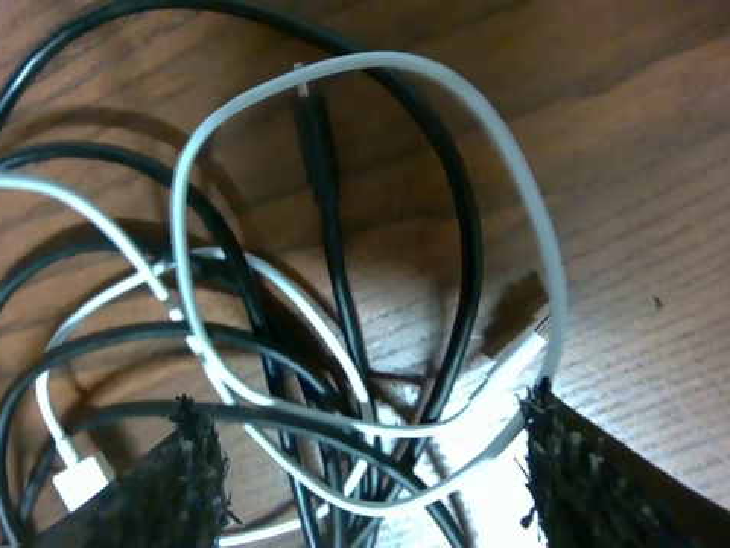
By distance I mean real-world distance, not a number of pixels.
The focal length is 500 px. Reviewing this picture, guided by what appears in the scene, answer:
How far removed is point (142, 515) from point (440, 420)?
0.089 metres

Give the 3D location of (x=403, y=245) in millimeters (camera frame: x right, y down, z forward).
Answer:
(10, -7, 132)

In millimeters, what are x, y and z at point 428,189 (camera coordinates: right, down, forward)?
(16, -22, 128)

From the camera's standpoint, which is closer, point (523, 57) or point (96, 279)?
point (523, 57)

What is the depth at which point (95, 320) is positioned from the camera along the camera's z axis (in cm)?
14.7

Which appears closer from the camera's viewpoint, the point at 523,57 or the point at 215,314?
the point at 523,57

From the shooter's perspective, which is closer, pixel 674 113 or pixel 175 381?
pixel 674 113

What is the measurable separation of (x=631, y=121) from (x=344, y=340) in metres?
0.091

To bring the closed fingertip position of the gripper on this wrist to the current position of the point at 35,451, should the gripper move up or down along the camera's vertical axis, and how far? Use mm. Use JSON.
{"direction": "down", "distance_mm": 23}

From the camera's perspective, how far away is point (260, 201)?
0.441 ft

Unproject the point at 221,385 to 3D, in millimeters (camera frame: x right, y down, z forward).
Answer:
(-40, 31, 139)

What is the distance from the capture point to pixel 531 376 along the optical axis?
134 millimetres

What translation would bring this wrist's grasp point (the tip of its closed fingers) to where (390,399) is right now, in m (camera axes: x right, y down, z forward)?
(0.008, 0.001, 0.045)

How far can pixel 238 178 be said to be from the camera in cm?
13.4

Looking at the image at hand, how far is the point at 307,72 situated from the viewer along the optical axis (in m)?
0.124

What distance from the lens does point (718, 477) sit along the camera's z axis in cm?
13.4

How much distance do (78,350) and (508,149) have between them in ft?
0.432

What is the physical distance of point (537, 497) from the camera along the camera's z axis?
3.10 inches

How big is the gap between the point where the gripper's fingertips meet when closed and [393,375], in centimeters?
4.5

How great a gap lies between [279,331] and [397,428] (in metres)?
0.041

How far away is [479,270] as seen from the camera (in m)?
0.125

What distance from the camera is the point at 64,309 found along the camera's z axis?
148mm

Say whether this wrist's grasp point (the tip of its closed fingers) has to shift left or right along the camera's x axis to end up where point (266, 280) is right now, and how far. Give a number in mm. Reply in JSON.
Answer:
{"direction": "left", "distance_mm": 27}

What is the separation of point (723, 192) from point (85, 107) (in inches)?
6.62

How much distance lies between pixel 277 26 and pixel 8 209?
0.096m
